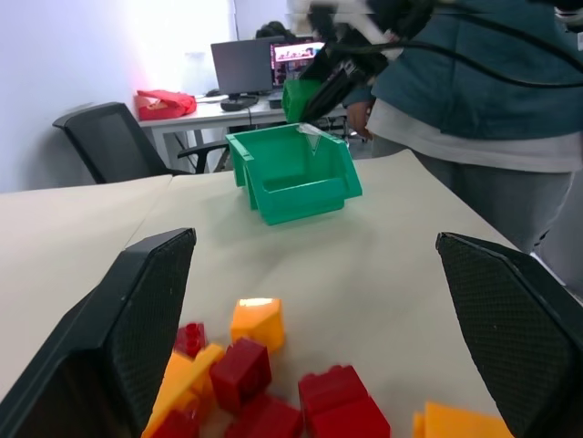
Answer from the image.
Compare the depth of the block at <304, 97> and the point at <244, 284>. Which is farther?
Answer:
The block at <304, 97>
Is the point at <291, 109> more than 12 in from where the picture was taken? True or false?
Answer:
True
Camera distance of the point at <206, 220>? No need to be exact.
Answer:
19 in
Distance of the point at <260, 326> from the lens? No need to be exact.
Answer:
10 in
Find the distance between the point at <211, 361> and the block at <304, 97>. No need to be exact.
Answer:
12 in
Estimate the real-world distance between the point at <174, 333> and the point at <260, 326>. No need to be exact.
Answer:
7 in
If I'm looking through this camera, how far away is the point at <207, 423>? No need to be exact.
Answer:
8 in
